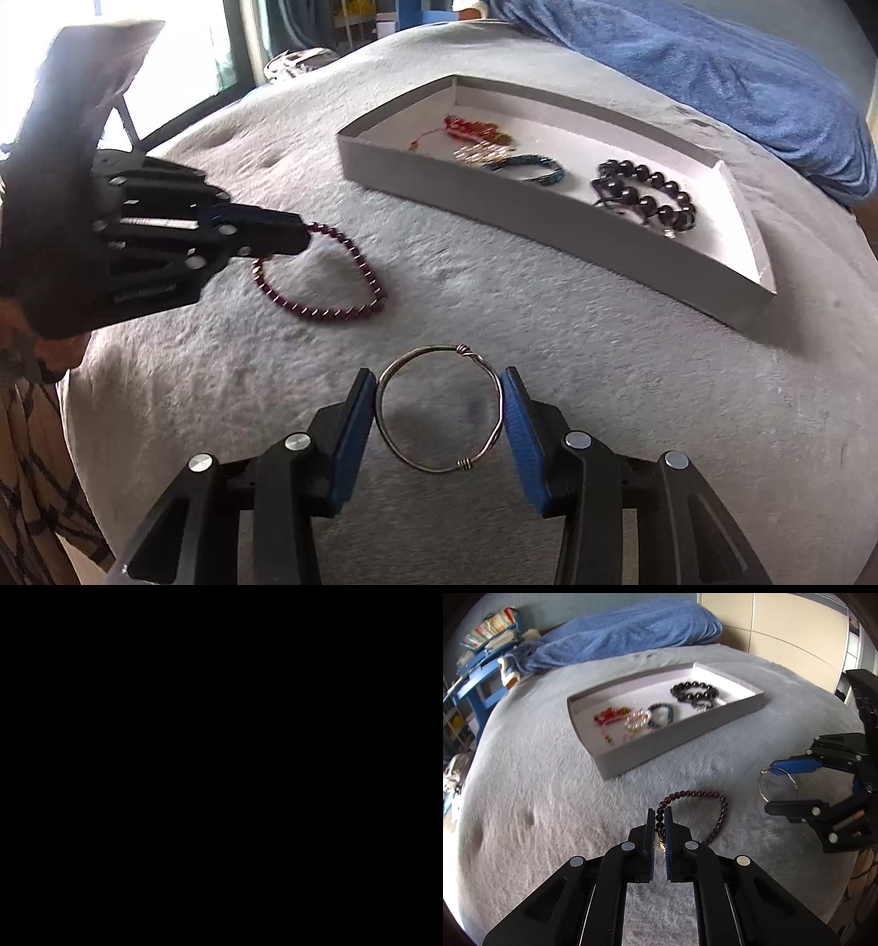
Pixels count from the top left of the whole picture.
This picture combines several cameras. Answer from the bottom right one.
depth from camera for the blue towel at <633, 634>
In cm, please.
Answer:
68 cm.
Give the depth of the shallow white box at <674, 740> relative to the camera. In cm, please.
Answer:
Estimated at 18 cm.
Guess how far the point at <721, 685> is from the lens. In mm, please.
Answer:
I'd estimate 299 mm.
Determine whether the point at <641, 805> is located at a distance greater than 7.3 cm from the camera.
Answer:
yes
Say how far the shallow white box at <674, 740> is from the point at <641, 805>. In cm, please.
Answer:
That's roughly 8 cm.
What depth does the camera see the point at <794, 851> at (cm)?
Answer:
Depth: 10 cm.
